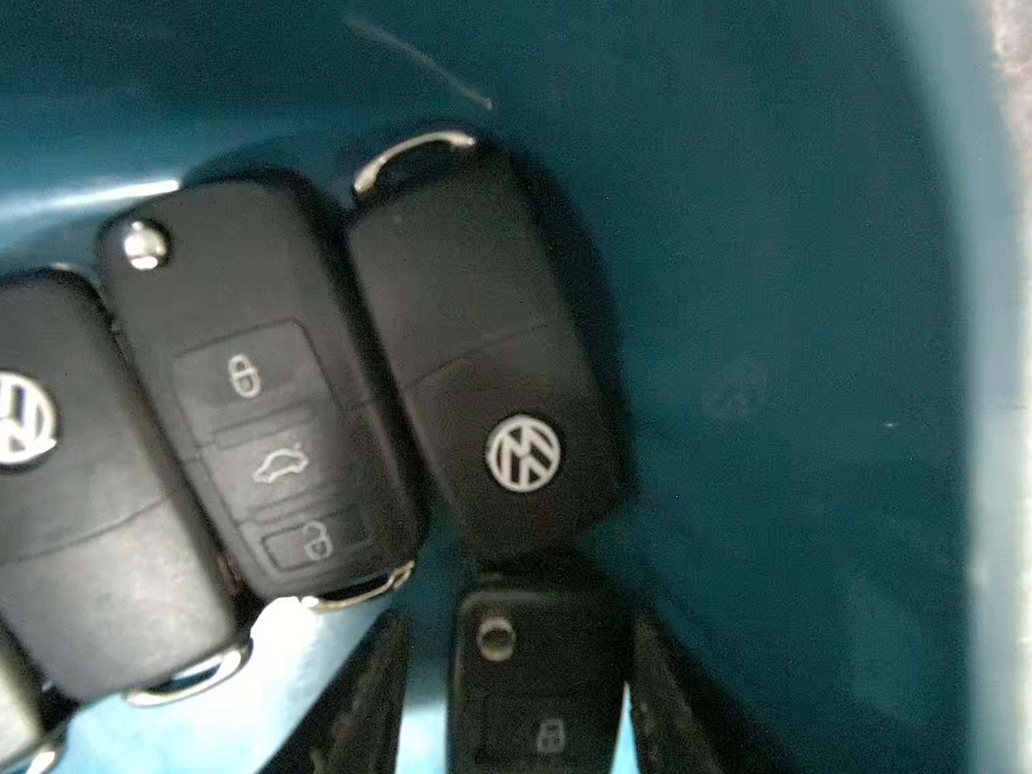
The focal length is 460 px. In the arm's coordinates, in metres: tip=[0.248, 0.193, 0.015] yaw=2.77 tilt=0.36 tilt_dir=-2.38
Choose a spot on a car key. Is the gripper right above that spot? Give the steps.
Car key: at (541, 704)
Where the gripper would land: (525, 630)
Gap right in the picture ≈ 0.001 m
Gap up in the picture ≈ -0.005 m
Picture right, in the arm's axes = (cos(yaw), sin(yaw)) = (cos(2.77), sin(2.77)) = (-0.932, 0.363)
Picture up, in the arm's axes = (-sin(yaw), cos(yaw)) = (-0.363, -0.932)
Move = gap right · picture right + gap up · picture up = 0.001 · (-0.932, 0.363) + (-0.005) · (-0.363, -0.932) = (0.001, 0.005) m
Goal = tip + move = (0.248, 0.193) + (0.001, 0.005) = (0.249, 0.198) m
Distance to move = √(0.001² + 0.005²) = 0.005 m
Lined up (within 0.02 m)? 0.005 < 0.02, so yes
